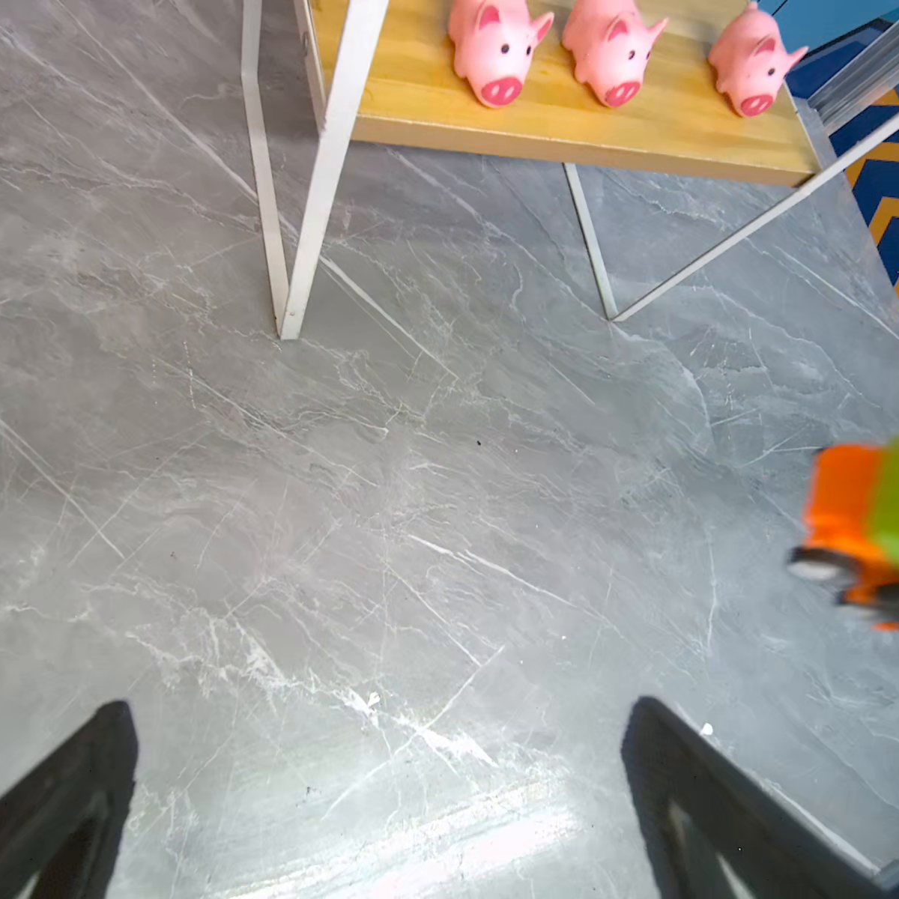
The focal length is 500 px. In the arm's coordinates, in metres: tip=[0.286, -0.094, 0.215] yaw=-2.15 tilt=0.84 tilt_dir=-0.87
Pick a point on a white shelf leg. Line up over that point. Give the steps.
White shelf leg: pixel (864, 147)
Where the gripper would land: (266, 660)
Offset right in the image ≈ 0.271 m
Offset up in the image ≈ 0.236 m
Image right, in the arm's axes = (cos(yaw), sin(yaw)) = (cos(-2.15), sin(-2.15)) = (-0.547, -0.837)
Image up, in the arm's axes = (-sin(yaw), cos(yaw)) = (0.837, -0.547)
Move = offset right * image right + offset up * image up = 0.271 * (-0.547, -0.837) + 0.236 * (0.837, -0.547) = (0.049, -0.356) m
Goal = tip + move = (0.286, -0.094) + (0.049, -0.356) = (0.335, -0.450) m
Length of the move = sqrt(0.049^2 + (-0.356)^2) = 0.359 m
Lined up before moving (within 0.02 m)? 0.359 >= 0.02, so no
